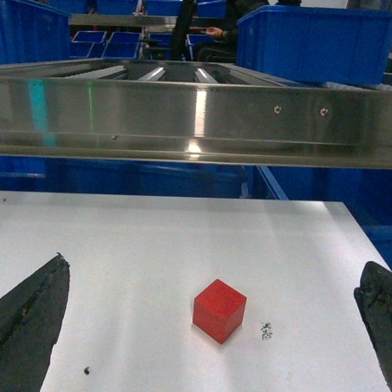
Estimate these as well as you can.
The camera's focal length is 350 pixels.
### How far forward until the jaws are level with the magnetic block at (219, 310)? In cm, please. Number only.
13.7

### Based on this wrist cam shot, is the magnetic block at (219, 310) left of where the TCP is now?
no

